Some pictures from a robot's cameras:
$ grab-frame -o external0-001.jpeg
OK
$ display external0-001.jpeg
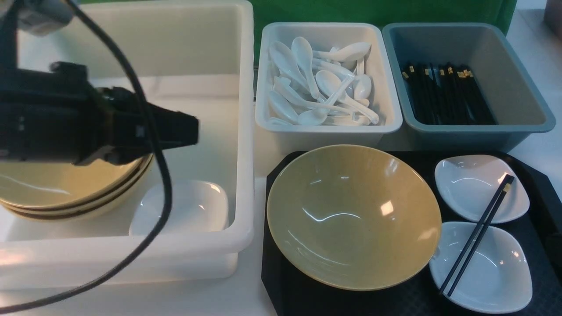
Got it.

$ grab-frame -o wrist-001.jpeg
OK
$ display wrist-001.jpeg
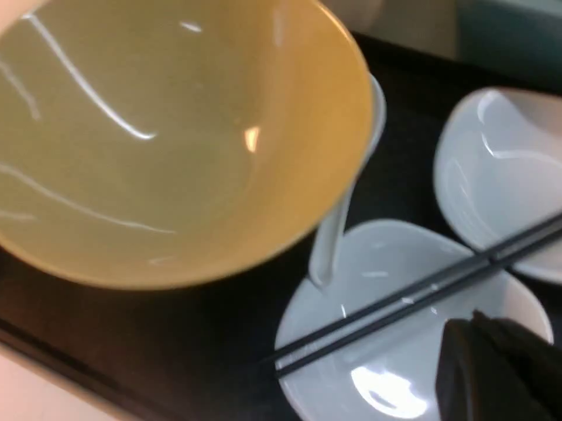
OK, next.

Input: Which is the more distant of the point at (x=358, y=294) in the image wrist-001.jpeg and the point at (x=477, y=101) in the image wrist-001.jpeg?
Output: the point at (x=477, y=101) in the image wrist-001.jpeg
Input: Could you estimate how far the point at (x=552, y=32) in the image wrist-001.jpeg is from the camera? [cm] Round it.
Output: ~32 centimetres
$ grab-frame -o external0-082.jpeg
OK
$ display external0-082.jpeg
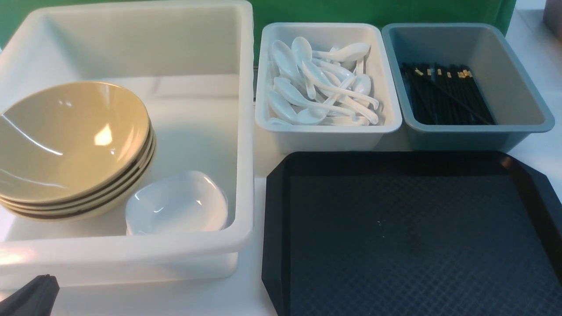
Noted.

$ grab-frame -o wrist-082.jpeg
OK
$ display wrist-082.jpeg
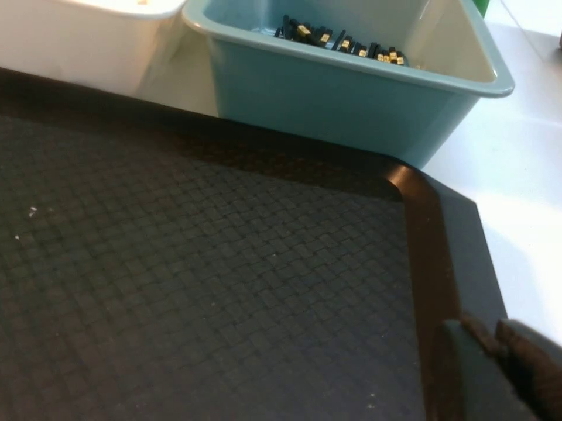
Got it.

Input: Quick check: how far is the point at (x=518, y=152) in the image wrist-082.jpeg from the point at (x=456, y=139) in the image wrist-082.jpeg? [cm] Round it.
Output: ~6 centimetres
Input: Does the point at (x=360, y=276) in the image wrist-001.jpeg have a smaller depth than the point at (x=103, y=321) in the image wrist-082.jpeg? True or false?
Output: false
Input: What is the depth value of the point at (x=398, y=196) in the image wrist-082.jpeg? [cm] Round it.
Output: ~39 centimetres
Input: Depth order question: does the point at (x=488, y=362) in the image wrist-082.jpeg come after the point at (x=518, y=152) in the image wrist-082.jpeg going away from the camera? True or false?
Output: false
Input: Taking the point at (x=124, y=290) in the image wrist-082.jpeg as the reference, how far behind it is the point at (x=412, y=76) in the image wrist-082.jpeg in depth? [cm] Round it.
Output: ~7 centimetres
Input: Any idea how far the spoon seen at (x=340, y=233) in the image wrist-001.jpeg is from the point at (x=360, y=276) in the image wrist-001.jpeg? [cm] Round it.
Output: ~3 centimetres
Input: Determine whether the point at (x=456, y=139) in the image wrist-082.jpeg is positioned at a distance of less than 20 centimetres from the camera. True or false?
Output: false
